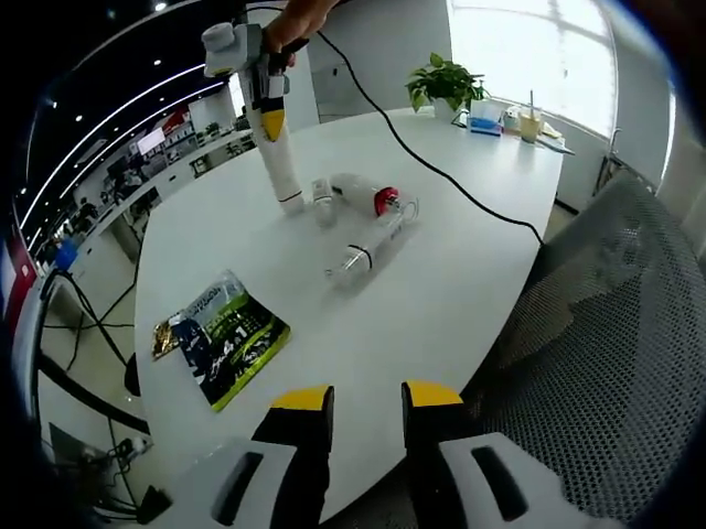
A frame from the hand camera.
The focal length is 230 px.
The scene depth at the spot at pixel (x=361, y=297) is 9.1 in.
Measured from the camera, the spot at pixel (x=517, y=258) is 9.5 in away.
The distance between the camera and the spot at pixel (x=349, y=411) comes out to 6.2 in.
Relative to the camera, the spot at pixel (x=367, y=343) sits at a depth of 7.7 in.
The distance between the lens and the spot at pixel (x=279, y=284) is 10.1 in.
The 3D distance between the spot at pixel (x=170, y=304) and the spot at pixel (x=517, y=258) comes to 19.0 in.
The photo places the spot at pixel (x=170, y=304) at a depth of 10.1 in.
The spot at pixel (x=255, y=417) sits 6.1 in from the camera.
